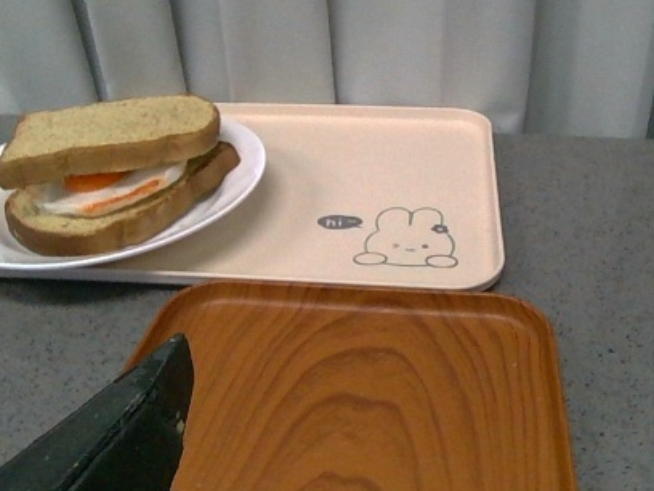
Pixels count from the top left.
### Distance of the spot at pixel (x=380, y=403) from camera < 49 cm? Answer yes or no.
Yes

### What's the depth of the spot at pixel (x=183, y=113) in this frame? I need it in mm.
460 mm, roughly.

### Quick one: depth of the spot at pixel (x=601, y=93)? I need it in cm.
56.5 cm.

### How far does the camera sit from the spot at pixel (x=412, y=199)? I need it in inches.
Its depth is about 19.4 in.

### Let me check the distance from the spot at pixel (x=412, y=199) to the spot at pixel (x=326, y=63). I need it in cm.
Approximately 18.1 cm.

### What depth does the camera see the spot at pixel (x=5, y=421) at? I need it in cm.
Roughly 35.2 cm.

